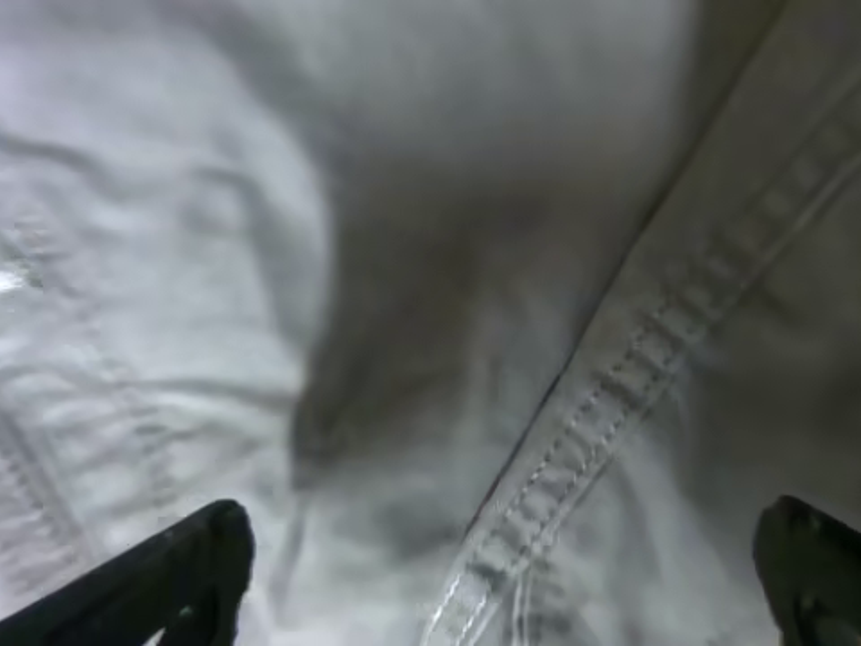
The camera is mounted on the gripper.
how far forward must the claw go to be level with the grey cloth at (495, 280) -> 3.2 cm.
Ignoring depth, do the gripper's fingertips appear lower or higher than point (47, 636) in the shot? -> Higher.
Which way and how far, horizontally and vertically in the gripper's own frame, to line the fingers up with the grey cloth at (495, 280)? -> 0.2 cm to the left / 3.1 cm up.
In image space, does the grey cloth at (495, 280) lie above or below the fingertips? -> Above.
